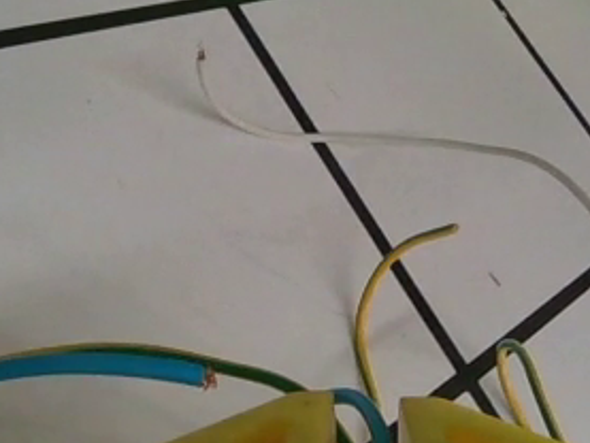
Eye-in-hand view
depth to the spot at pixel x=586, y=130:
9.7 inches
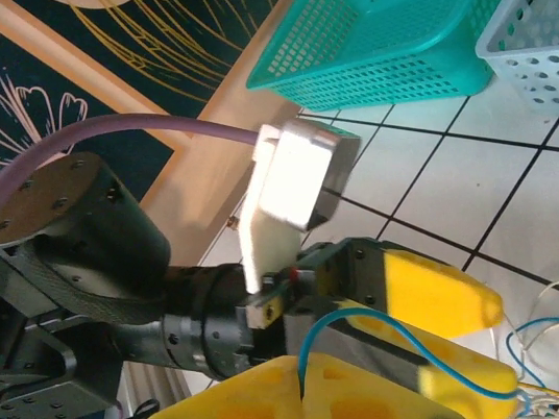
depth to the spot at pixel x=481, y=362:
5.0 inches
